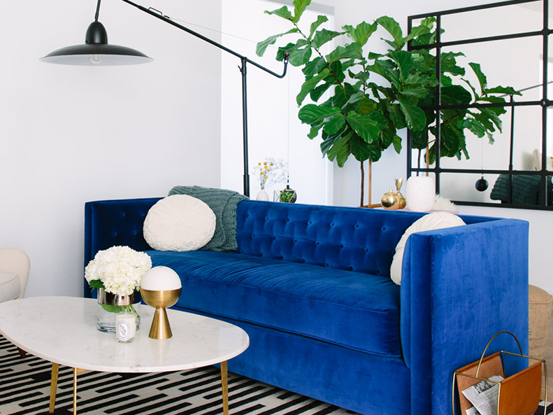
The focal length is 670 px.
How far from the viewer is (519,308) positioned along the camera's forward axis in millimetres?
3112

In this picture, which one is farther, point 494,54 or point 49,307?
point 494,54

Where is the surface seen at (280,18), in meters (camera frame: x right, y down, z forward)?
(0.04, -1.75, 6.17)

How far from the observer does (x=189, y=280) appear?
136 inches

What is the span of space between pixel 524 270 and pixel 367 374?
0.91m

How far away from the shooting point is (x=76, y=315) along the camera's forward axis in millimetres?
2678

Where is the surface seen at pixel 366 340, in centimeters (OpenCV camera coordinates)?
(34, 51, 273)

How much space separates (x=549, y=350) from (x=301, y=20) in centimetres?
371

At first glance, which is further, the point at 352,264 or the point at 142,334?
the point at 352,264

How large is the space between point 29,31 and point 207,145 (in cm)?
174

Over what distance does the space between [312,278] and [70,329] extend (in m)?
1.16

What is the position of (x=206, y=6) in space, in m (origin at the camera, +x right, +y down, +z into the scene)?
(-0.55, -1.60, 5.22)

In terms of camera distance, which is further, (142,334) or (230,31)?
(230,31)

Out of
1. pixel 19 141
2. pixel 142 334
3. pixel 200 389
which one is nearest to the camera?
pixel 142 334

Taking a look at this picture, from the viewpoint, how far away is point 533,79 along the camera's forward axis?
18.0 ft

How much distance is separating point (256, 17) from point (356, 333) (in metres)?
3.97

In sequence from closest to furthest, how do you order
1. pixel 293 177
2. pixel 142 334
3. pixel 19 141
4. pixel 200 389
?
1. pixel 142 334
2. pixel 200 389
3. pixel 19 141
4. pixel 293 177

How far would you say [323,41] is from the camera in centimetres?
534

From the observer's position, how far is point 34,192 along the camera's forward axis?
4.15 metres

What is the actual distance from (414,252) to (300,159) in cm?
403

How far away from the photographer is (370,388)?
274cm

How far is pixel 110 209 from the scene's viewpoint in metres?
4.07

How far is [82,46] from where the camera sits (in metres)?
3.48
